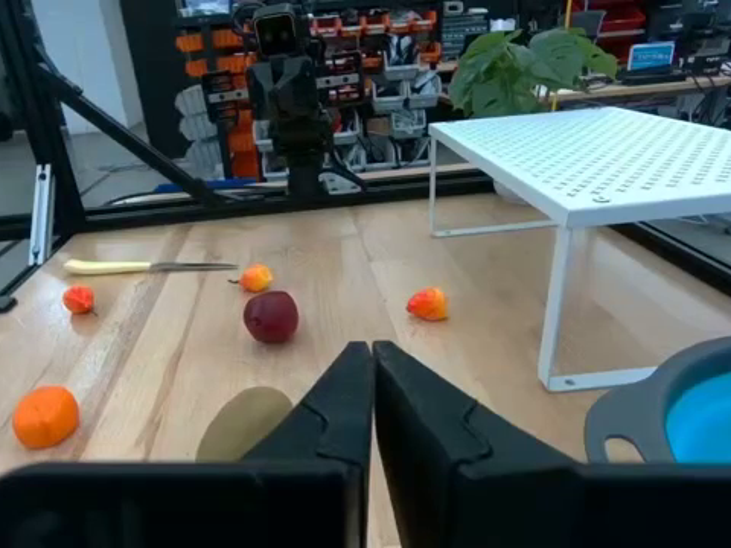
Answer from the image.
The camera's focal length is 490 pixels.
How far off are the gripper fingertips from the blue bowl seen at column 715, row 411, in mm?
Roughly 231 millimetres
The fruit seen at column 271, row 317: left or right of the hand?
Left
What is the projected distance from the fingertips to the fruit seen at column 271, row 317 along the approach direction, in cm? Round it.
Roughly 28 centimetres
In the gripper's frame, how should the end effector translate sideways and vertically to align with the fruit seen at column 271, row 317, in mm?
Left 51 millimetres and down 121 millimetres
